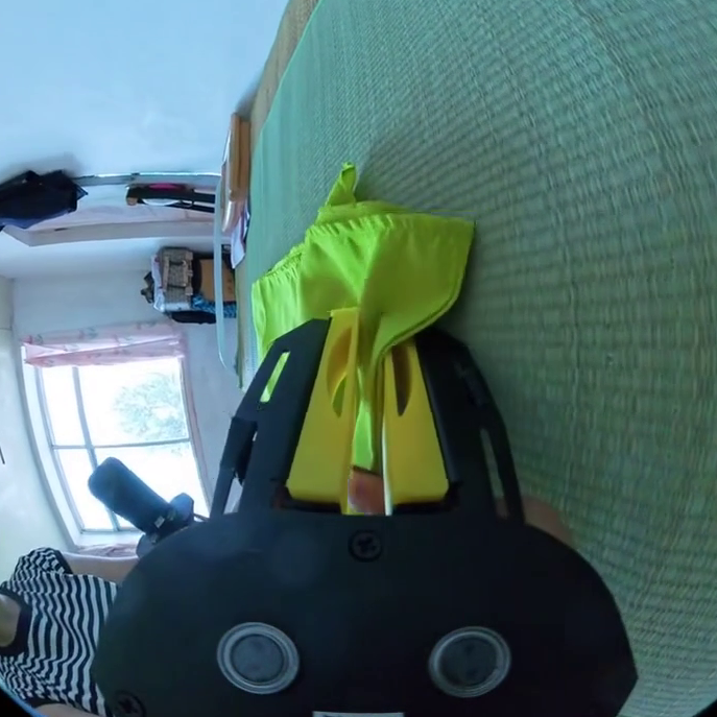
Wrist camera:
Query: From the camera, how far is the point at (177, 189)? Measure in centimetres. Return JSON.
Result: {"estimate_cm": 168.4}
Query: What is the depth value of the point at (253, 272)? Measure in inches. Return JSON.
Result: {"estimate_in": 43.7}
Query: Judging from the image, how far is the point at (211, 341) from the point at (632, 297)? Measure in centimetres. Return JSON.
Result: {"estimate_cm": 481.5}
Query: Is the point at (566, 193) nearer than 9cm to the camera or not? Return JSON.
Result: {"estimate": false}
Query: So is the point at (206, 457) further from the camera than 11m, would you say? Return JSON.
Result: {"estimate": false}
